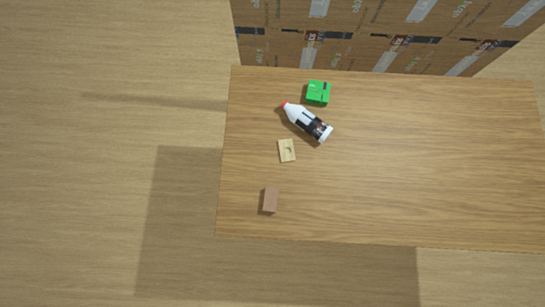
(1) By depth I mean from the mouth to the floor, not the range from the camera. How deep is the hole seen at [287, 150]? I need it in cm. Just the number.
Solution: 1
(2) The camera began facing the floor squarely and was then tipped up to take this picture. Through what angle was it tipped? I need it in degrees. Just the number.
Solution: 15
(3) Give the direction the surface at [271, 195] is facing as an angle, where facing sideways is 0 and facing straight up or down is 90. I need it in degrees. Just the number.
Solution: 90
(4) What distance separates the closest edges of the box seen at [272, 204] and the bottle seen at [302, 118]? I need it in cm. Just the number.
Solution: 21
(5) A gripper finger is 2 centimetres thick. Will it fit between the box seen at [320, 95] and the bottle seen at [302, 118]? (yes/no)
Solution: Yes.
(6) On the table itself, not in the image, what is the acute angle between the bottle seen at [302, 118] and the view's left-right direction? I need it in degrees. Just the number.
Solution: 38
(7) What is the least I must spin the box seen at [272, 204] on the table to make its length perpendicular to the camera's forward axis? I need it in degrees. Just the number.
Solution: 83
